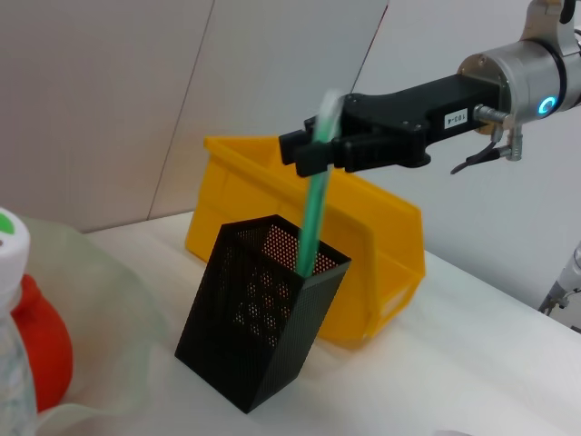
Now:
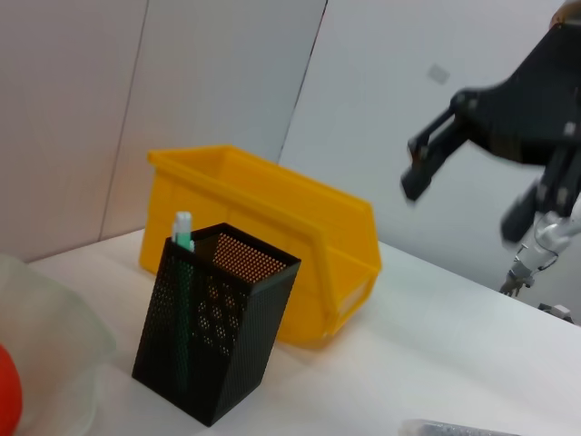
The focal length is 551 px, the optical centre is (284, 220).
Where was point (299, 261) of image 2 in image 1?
[349, 260]
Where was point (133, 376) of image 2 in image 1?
[176, 355]
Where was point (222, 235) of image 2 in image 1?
[273, 227]
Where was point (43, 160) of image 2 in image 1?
[106, 136]
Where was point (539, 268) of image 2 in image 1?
[575, 290]
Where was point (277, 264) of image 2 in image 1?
[326, 261]
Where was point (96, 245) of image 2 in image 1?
[146, 224]
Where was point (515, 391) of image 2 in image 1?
[550, 414]
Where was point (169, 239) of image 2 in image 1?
[225, 225]
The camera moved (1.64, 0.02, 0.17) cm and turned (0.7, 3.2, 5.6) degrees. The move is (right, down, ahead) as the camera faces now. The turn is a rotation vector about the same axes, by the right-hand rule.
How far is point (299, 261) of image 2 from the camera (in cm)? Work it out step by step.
Match in image 1: (349, 260)
Lens distortion: small
Without the rotation = (349, 260) rotated by (-0.7, -3.2, -5.6) degrees = (322, 262)
Disparity in x = 322 - 299 = 23 px
Pixels from centre = 322 - 284 = 38 px
Depth = (focal length * move right - pixels from centre * move ahead) / disparity = (551 * 1.64 - 38 * 0.17) / 23 = (903.64 - 6.46) / 23 = 897.18 / 23 = 39.0 cm
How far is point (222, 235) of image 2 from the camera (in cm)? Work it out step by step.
Match in image 1: (273, 227)
Lens distortion: small
Without the rotation = (273, 227) rotated by (-0.7, -3.2, -5.6) degrees = (243, 236)
Disparity in x = 243 - 222 = 21 px
Pixels from centre = 243 - 284 = -41 px
Depth = (focal length * move right - pixels from centre * move ahead) / disparity = (551 * 1.64 - (-41) * 0.17) / 21 = (903.64 - (-6.97)) / 21 = 910.61 / 21 = 43.4 cm
